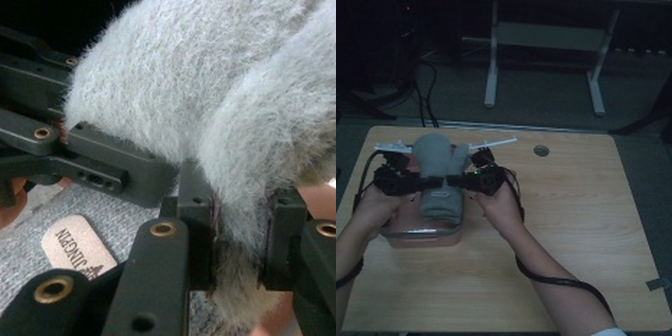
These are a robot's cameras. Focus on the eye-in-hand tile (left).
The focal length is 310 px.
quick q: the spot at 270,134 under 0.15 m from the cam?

Yep.

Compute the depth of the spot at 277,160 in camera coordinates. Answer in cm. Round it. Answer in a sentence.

The spot at 277,160 is at a depth of 8 cm.

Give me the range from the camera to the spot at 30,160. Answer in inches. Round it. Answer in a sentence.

The spot at 30,160 appears at a camera distance of 5 in.

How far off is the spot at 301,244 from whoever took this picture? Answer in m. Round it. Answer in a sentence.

The camera is separated from the spot at 301,244 by 0.07 m.

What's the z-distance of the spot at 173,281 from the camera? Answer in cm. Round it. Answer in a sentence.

The spot at 173,281 has a depth from the camera of 6 cm.

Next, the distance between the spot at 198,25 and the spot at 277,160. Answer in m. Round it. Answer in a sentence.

The spot at 277,160 lies at a distance from the spot at 198,25 of about 0.06 m.

